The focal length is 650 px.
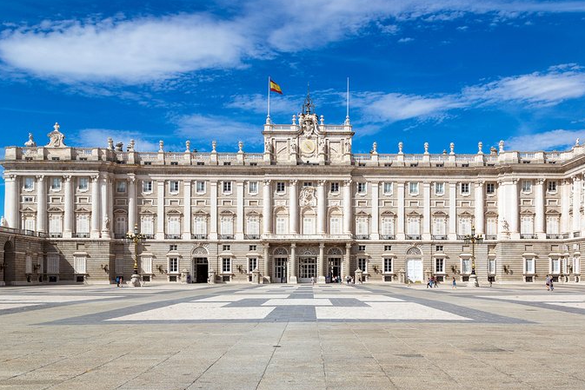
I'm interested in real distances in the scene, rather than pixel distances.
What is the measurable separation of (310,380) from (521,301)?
25490 mm

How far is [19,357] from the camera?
1349 cm

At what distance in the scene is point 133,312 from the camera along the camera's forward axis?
84.7ft

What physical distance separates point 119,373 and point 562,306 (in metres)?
23.5

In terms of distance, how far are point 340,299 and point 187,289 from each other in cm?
2424

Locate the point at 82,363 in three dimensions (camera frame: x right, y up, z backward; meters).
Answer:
(-4.06, -3.25, -12.63)

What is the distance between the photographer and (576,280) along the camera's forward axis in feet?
251

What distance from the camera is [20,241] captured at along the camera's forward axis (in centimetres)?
7538

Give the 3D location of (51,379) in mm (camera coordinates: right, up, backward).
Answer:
(-4076, -3121, -11089)

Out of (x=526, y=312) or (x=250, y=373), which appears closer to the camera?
(x=250, y=373)

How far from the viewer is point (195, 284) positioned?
79173 mm

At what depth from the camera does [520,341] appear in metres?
15.7

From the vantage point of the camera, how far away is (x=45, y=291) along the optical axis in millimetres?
51402

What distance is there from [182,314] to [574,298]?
2389cm

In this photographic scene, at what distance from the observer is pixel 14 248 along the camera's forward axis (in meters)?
73.8

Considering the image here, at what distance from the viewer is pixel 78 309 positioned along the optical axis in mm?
27598

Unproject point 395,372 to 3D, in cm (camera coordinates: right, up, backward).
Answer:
(184, -316, -1159)

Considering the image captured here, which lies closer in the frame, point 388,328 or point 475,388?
point 475,388

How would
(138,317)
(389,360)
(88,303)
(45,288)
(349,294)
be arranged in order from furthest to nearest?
(45,288) → (349,294) → (88,303) → (138,317) → (389,360)

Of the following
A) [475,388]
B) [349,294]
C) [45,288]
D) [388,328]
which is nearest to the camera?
[475,388]

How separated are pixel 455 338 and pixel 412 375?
217 inches

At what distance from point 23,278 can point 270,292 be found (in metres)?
40.3
